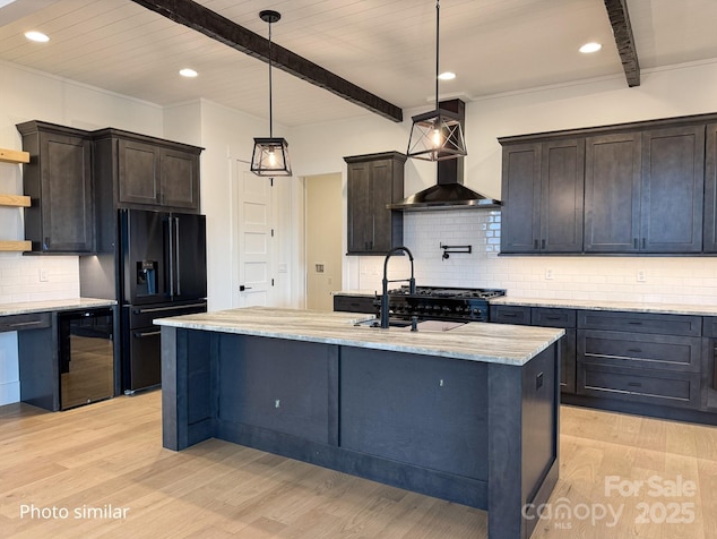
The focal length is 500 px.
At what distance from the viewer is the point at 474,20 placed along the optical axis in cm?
359

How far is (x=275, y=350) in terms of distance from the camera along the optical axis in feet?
10.6

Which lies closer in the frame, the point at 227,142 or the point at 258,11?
the point at 258,11

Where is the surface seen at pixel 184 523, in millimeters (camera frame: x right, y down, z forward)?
(-863, 1262, 2483)

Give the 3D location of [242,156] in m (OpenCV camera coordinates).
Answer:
(-1.40, -1.36, 6.06)

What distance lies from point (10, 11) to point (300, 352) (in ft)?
8.71

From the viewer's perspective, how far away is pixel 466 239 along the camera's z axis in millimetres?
5490

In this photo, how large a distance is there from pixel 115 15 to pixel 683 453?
495cm

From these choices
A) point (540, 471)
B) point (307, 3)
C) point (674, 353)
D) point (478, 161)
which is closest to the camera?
point (540, 471)

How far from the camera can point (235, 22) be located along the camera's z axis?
3594 millimetres

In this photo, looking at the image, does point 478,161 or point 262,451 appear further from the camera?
point 478,161

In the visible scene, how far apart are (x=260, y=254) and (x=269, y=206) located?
0.64 meters

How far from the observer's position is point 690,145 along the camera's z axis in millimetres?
4141

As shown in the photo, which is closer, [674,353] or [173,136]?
[674,353]

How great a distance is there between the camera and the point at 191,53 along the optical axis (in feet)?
13.9

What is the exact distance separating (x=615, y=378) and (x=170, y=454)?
353 centimetres

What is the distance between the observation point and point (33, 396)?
173 inches

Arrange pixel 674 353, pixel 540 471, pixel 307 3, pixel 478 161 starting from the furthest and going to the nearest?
pixel 478 161 > pixel 674 353 > pixel 307 3 > pixel 540 471

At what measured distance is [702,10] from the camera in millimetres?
3450

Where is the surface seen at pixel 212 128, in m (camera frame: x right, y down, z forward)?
(-1.65, -1.58, 5.63)

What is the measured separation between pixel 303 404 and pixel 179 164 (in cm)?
324

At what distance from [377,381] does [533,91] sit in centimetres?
376

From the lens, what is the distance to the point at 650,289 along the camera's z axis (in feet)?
15.0
